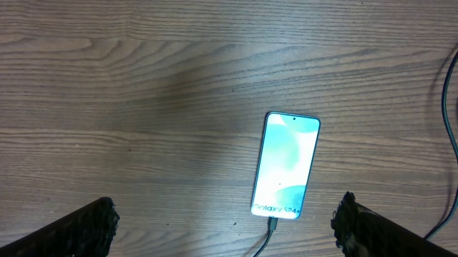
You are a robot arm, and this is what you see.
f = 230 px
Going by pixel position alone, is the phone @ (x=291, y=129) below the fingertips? no
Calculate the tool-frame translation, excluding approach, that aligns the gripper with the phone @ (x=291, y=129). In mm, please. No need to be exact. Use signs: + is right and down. +85, +69
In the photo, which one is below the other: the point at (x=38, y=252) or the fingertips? the point at (x=38, y=252)
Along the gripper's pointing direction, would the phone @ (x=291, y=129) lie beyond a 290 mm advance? no
